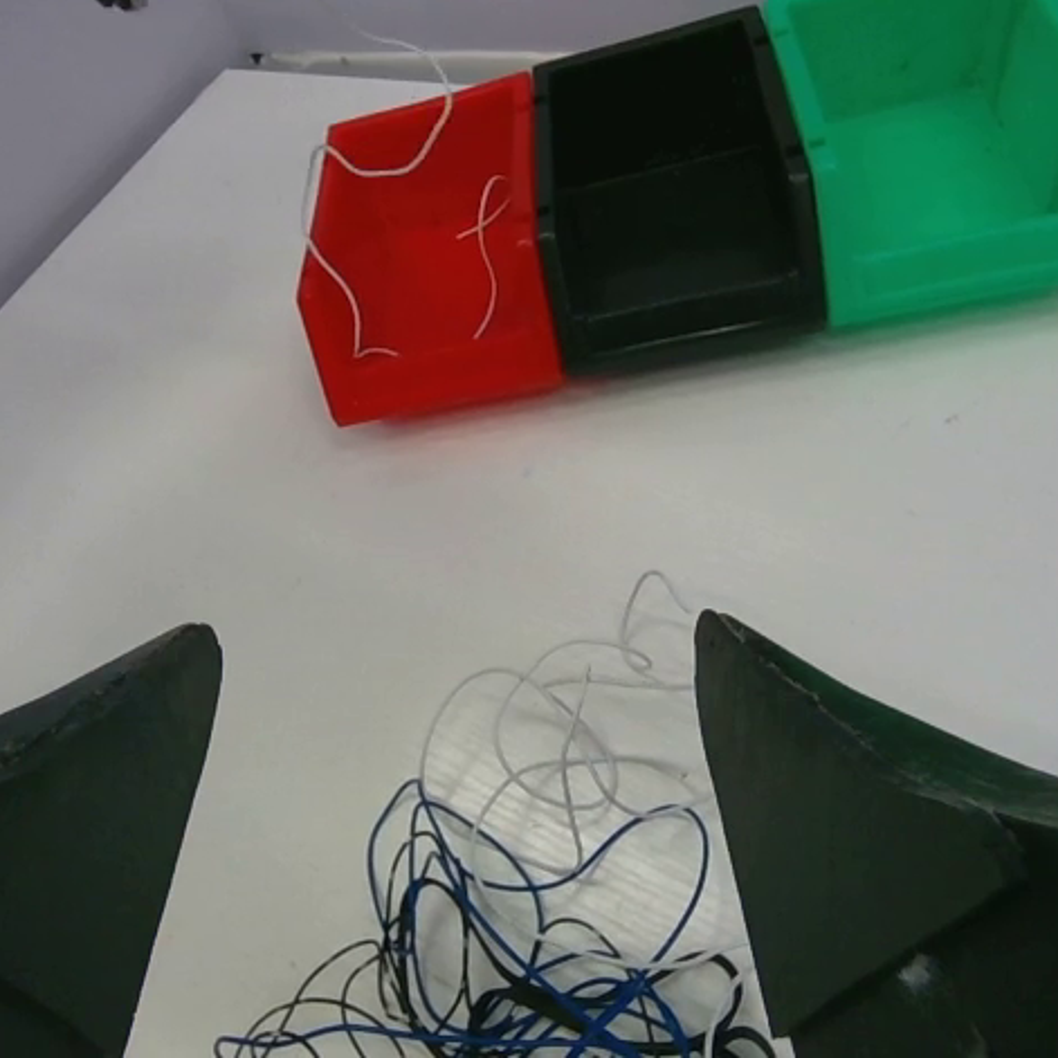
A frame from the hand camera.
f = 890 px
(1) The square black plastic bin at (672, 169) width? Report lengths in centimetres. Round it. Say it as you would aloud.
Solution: Twelve centimetres
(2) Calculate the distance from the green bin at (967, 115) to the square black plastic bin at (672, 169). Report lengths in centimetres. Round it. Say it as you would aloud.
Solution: Fifteen centimetres
